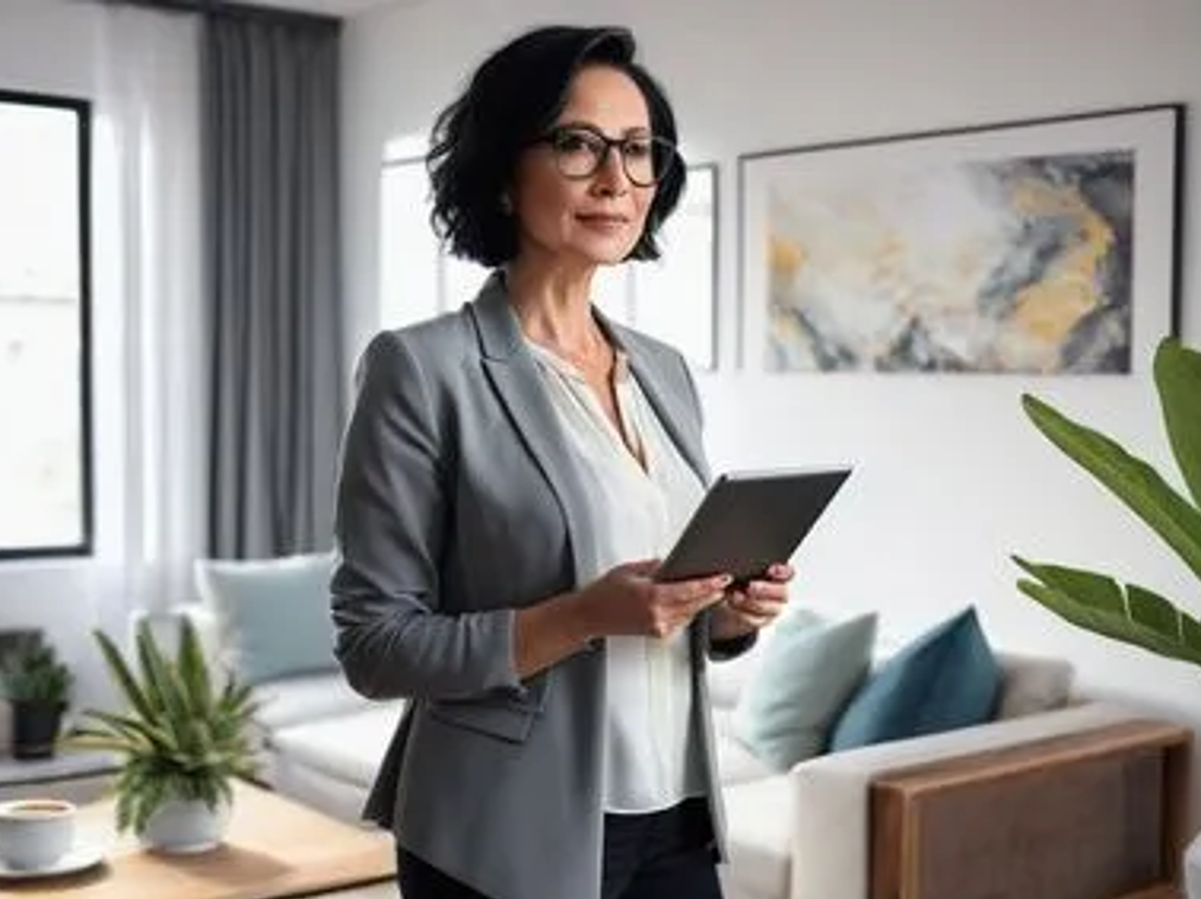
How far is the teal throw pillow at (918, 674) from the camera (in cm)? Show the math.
Edges: (827, 750), (1003, 676)
Physical size ≈ 38.2 cm
Size in pixels = √((1003 − 827)² + (750 − 676)²) = 191 px
Focal length ≈ 1700 px
Distance = focal length × physical size / size in pixels = 1700 × 38.2 / 191 = 340.0 cm
